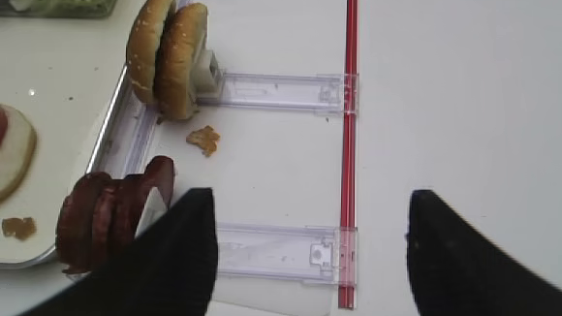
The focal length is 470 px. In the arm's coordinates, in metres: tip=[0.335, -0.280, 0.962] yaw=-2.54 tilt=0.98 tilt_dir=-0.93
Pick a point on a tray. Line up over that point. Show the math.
Tray: at (61, 65)
Spot straight below the gripper: below the image
Error right in the image: about -0.229 m
Error up in the image: about 0.216 m
Image right, in the arm's axes = (cos(yaw), sin(yaw)) = (cos(-2.54), sin(-2.54)) = (-0.824, -0.566)
Image up, in the arm's axes = (-sin(yaw), cos(yaw)) = (0.566, -0.824)
Move = error right * image right + error up * image up = -0.229 * (-0.824, -0.566) + 0.216 * (0.566, -0.824) = (0.311, -0.048) m
Goal = tip + move = (0.335, -0.280) + (0.311, -0.048) = (0.646, -0.328) m
Length of the move = sqrt(0.311^2 + (-0.048)^2) = 0.315 m
Already lined up (within 0.02 m)? 0.315 >= 0.02, so no
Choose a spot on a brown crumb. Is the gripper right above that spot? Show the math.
Brown crumb: at (205, 138)
Spot straight below the gripper: below the image
Error right in the image: about -0.094 m
Error up in the image: about 0.144 m
Image right, in the arm's axes = (cos(yaw), sin(yaw)) = (cos(-2.54), sin(-2.54)) = (-0.824, -0.566)
Image up, in the arm's axes = (-sin(yaw), cos(yaw)) = (0.566, -0.824)
Move = error right * image right + error up * image up = -0.094 * (-0.824, -0.566) + 0.144 * (0.566, -0.824) = (0.159, -0.065) m
Goal = tip + move = (0.335, -0.280) + (0.159, -0.065) = (0.494, -0.345) m
Length of the move = sqrt(0.159^2 + (-0.065)^2) = 0.172 m
Lined up (within 0.02 m)? 0.172 >= 0.02, so no
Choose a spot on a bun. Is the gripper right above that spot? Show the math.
Bun: at (158, 8)
Spot straight below the gripper: below the image
Error right in the image: about -0.111 m
Error up in the image: about 0.192 m
Image right, in the arm's axes = (cos(yaw), sin(yaw)) = (cos(-2.54), sin(-2.54)) = (-0.824, -0.566)
Image up, in the arm's axes = (-sin(yaw), cos(yaw)) = (0.566, -0.824)
Move = error right * image right + error up * image up = -0.111 * (-0.824, -0.566) + 0.192 * (0.566, -0.824) = (0.200, -0.095) m
Goal = tip + move = (0.335, -0.280) + (0.200, -0.095) = (0.535, -0.375) m
Length of the move = sqrt(0.200^2 + (-0.095)^2) = 0.221 m
Lined up (within 0.02 m)? 0.221 >= 0.02, so no
